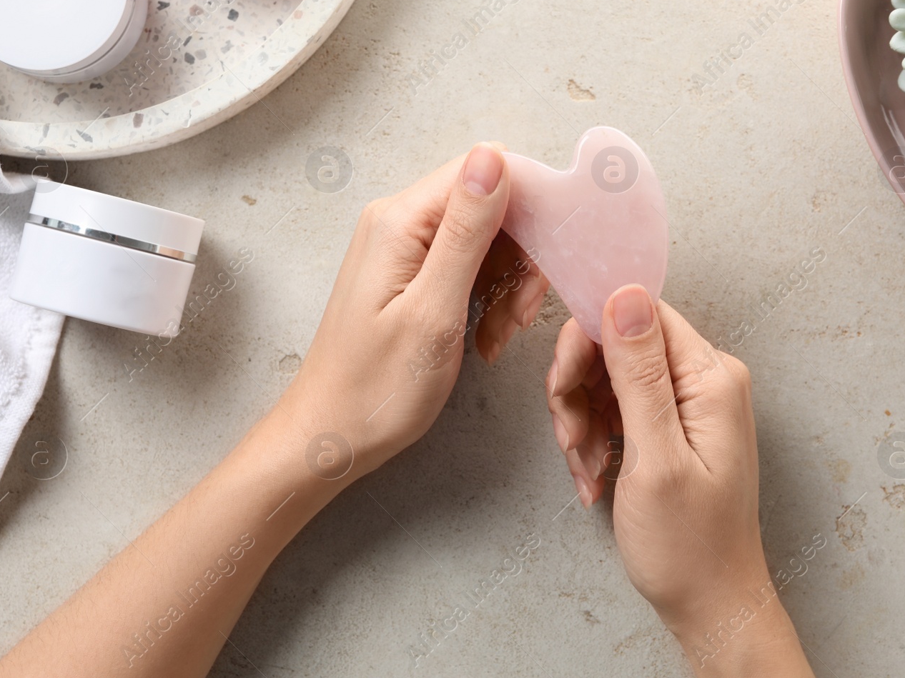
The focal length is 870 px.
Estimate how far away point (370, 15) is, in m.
0.346
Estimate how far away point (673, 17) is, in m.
0.342
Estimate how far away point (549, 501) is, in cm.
34.6
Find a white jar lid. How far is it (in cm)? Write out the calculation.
Location: (116, 220)
Endpoints: (33, 200), (198, 241)
Span in the image = √((198 - 33)² + (241 - 200)²) = 170 px
Physical span ≈ 6.1 cm
Distance from the camera = focal length × physical span / span in the image = 870 × 6.1 / 170 = 31.2 cm
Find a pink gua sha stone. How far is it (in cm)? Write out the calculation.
Location: (590, 223)
Endpoints: (577, 143), (597, 341)
Span in the image = √((597 - 577)² + (341 - 143)²) = 199 px
Physical span ≈ 6.8 cm
Distance from the camera = focal length × physical span / span in the image = 870 × 6.8 / 199 = 29.7 cm
